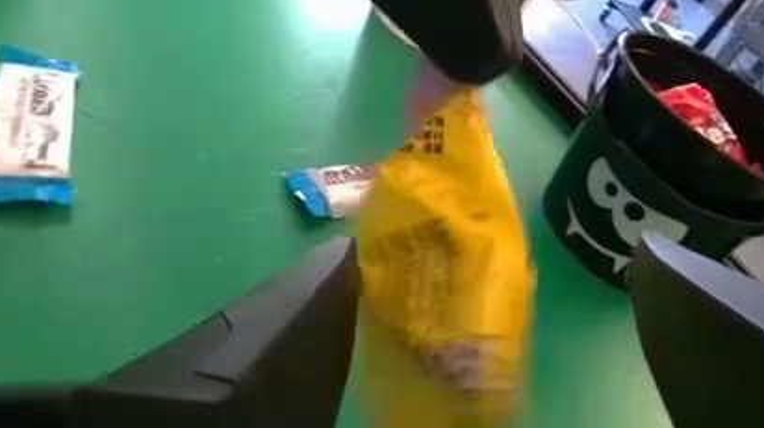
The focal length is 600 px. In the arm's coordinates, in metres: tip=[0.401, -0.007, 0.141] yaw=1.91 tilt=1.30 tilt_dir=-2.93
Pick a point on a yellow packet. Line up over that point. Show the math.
Yellow packet: pixel (440, 264)
Going straight down, the gripper lands at: (502, 258)
Gap right in the picture: about -0.013 m
Gap up in the picture: about -0.006 m
Picture right, in the arm's axes = (cos(yaw), sin(yaw)) = (cos(1.91), sin(1.91)) = (-0.333, 0.943)
Picture up, in the arm's axes = (-sin(yaw), cos(yaw)) = (-0.943, -0.333)
Move = gap right * picture right + gap up * picture up = -0.013 * (-0.333, 0.943) + (-0.006) * (-0.943, -0.333) = (0.010, -0.010) m
Goal = tip + move = (0.401, -0.007) + (0.010, -0.010) = (0.411, -0.017) m
Length of the move = sqrt(0.010^2 + (-0.010)^2) = 0.014 m
Lined up already (within 0.02 m)? 0.014 < 0.02, so yes
